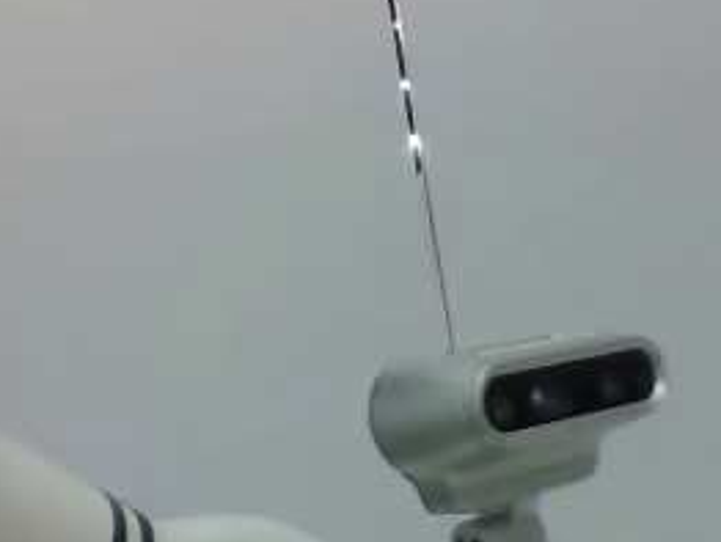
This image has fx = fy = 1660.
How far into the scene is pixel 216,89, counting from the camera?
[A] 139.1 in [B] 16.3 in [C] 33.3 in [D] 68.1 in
C
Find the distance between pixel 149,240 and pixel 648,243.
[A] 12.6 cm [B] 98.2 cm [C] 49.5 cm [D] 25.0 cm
D
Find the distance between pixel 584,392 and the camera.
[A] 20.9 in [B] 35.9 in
A
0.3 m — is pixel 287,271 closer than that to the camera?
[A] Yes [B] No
B
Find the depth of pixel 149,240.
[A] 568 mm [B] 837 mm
B
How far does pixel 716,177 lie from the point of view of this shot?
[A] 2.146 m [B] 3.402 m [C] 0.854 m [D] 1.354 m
C
